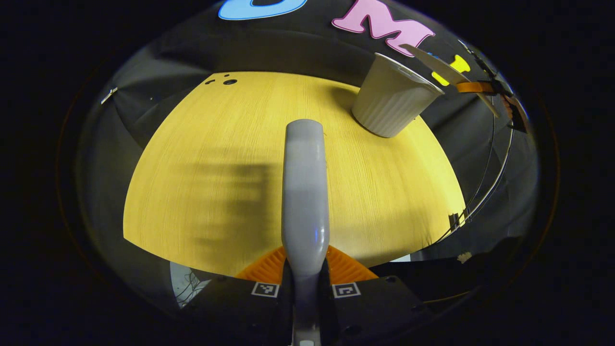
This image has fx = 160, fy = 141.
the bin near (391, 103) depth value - 0.306 m.
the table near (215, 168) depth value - 0.262 m.
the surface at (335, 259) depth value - 0.107 m.
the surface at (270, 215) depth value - 0.245 m.
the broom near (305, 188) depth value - 0.115 m.
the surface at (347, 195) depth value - 0.296 m.
